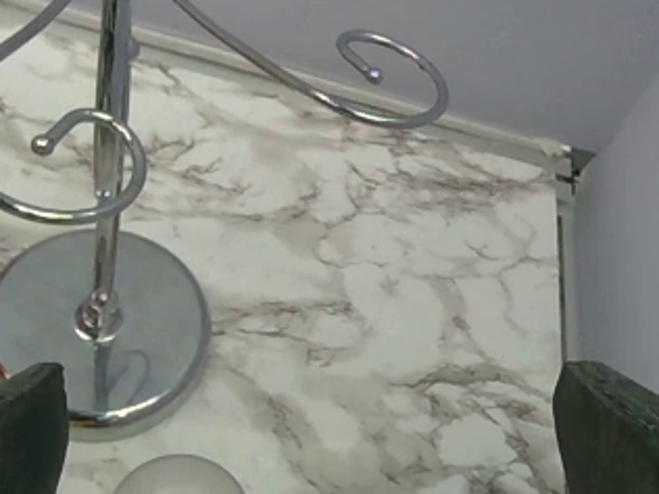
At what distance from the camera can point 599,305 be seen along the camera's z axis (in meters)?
0.691

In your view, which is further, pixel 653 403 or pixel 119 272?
pixel 119 272

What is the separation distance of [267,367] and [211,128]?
0.686ft

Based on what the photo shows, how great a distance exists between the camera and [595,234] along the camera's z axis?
2.391 feet

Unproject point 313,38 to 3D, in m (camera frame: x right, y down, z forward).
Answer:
(-0.013, -0.175, 0.696)

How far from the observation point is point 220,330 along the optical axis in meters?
0.571

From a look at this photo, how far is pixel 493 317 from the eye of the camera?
0.634m

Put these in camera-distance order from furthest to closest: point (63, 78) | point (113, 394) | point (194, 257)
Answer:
point (63, 78) → point (194, 257) → point (113, 394)

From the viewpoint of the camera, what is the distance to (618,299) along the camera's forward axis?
662 mm

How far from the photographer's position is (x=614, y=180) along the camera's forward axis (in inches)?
28.32

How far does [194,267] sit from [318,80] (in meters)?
0.226

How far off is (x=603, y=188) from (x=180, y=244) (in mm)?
385

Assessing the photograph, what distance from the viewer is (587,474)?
13.0 centimetres

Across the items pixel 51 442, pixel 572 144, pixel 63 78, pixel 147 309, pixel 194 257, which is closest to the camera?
pixel 51 442

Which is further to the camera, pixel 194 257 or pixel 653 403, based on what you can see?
pixel 194 257

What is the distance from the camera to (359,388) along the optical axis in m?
0.574

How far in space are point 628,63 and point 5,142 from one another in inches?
19.52

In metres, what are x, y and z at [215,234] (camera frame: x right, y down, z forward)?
(-0.084, -0.009, 0.610)

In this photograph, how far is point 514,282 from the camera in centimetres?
65.7

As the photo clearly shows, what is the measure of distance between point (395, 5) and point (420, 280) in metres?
0.220

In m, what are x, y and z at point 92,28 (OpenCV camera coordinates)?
(-0.195, -0.180, 0.686)

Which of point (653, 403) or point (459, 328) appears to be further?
point (459, 328)

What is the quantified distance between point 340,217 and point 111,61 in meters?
0.358
